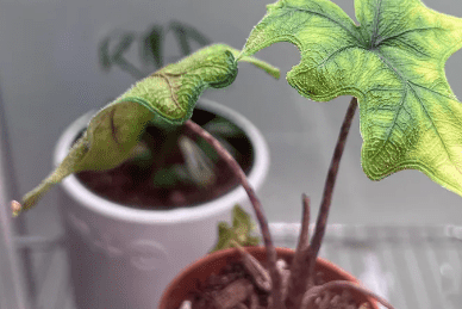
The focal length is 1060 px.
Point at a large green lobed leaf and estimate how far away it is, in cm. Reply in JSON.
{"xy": [387, 76], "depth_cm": 29.5}
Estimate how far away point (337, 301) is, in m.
0.378
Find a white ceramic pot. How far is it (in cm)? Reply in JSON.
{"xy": [138, 242], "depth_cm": 48.6}
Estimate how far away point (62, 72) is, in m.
0.516
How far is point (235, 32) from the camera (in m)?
0.504
